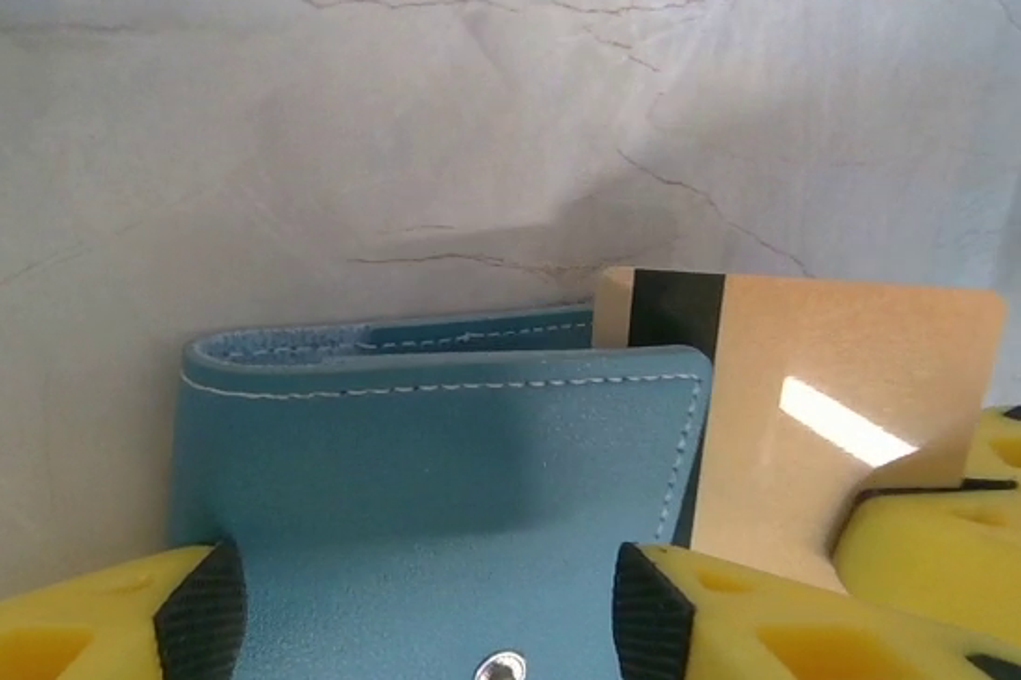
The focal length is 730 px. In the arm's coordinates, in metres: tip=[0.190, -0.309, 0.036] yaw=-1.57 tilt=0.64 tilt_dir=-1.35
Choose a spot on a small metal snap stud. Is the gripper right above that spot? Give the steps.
Small metal snap stud: pixel (500, 675)
Going straight down, the gripper lands at: (405, 565)
Offset right in the picture ≈ 0.016 m
Offset up in the picture ≈ -0.026 m
Picture right, in the arm's axes = (cos(yaw), sin(yaw)) = (cos(-1.57), sin(-1.57)) = (0.001, -1.000)
Picture up, in the arm's axes = (-sin(yaw), cos(yaw)) = (1.000, 0.001)
Move = offset right × picture right + offset up × picture up = 0.016 × (0.001, -1.000) + (-0.026) × (1.000, 0.001) = (-0.026, -0.016) m
Goal = tip + move = (0.190, -0.309) + (-0.026, -0.016) = (0.164, -0.325) m
Length of the move = √((-0.026)² + (-0.016)²) = 0.031 m
Lined up (within 0.02 m)? 0.031 ≥ 0.02, so no
